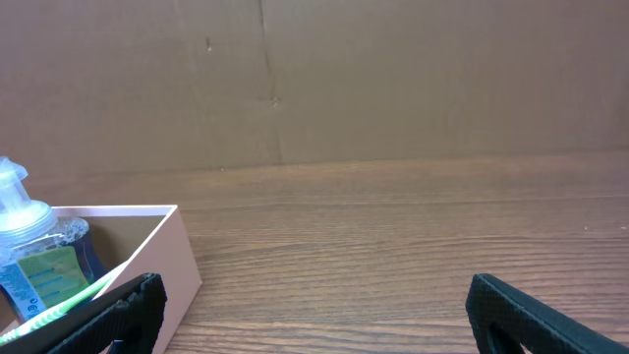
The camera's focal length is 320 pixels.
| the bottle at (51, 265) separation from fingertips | 30.6 centimeters |
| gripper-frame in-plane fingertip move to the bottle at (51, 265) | left by 23.6 centimeters, down by 12.1 centimeters |
